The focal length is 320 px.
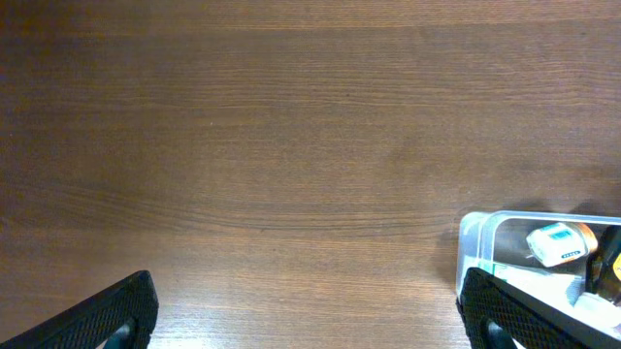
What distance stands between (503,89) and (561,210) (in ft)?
0.545

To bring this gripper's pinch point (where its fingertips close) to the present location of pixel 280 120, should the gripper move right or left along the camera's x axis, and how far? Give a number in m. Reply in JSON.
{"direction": "left", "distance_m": 0.041}

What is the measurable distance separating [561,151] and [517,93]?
0.293 ft

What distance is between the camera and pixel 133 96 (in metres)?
0.446

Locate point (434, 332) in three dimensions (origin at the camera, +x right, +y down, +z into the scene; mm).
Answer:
(154, 198, 395)

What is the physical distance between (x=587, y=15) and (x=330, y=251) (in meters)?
0.436

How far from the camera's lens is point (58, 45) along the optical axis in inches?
18.15

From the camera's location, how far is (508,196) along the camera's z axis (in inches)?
15.38

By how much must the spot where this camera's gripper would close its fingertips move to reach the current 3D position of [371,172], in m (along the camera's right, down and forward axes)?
(0.077, -0.038, 0.314)

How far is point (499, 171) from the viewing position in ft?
1.288

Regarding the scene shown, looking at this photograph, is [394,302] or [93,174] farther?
[93,174]

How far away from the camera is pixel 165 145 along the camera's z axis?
439 mm

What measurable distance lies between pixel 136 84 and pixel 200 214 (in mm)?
208

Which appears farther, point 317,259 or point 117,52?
point 117,52

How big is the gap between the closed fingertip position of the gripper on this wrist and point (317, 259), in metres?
0.327

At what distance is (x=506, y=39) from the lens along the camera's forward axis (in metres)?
0.396

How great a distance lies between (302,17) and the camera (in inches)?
16.69

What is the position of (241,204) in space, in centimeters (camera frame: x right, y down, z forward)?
(-9.6, 3.9, 42.6)

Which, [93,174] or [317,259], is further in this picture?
[93,174]

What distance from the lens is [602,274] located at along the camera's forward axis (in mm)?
339

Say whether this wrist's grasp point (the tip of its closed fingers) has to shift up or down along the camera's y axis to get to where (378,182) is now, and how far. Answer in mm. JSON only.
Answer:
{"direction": "up", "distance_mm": 24}

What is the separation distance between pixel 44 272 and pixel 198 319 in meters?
0.241

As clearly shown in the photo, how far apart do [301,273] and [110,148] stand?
324 millimetres

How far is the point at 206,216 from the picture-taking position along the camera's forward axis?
16.93 inches

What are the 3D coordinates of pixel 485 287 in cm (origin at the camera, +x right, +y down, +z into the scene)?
(4.6, 3.0, 8.3)
